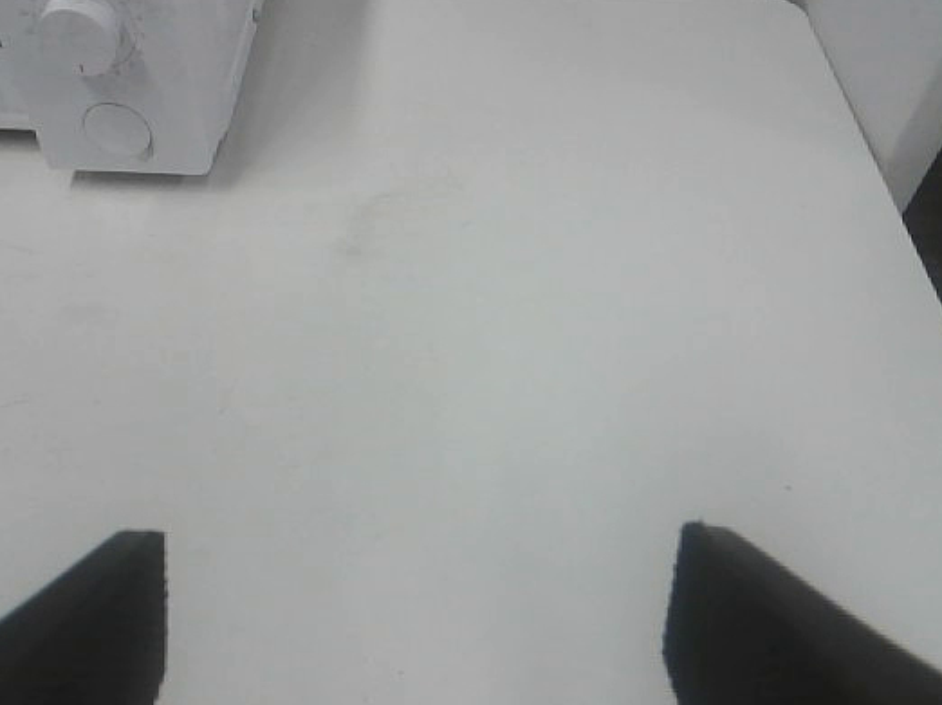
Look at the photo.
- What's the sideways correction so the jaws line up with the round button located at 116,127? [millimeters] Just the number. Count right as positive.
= -153
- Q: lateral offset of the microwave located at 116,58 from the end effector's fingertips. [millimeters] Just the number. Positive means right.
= -142
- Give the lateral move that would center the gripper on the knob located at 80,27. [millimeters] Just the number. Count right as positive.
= -149
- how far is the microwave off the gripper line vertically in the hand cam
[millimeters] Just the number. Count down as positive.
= -51
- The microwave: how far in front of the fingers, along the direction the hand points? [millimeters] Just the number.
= 372
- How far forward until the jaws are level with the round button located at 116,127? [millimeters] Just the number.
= 395
